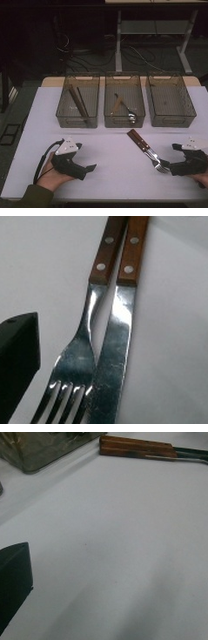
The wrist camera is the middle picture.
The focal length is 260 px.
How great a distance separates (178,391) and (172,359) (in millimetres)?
17

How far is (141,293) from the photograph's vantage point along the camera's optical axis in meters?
0.166

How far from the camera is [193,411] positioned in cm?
12.3

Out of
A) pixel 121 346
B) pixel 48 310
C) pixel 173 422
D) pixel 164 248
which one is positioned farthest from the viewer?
pixel 164 248

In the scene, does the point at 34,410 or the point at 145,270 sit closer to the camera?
the point at 34,410

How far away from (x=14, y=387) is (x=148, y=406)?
0.072 m

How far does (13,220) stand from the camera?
8.81 inches

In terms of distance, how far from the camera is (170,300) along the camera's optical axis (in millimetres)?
160

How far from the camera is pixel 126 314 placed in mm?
155

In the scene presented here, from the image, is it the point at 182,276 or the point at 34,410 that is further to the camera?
the point at 182,276

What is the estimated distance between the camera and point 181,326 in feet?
0.488

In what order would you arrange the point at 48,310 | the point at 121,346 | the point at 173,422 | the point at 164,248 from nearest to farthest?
the point at 173,422 → the point at 121,346 → the point at 48,310 → the point at 164,248

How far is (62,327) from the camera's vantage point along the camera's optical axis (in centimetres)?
15.6

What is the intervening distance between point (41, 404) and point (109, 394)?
0.034 metres

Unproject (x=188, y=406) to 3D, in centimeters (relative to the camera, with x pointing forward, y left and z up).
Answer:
(12.4, -4.0, -4.1)

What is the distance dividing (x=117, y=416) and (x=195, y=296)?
0.281 feet

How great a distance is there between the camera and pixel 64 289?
17.3 cm

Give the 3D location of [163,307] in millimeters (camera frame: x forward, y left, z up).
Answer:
(158, -36, 8)

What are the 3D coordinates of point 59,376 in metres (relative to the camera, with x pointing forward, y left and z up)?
(0.138, 0.023, -0.029)

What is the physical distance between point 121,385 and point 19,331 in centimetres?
6.8

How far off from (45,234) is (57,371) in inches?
4.74

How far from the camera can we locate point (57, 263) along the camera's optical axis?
187 mm
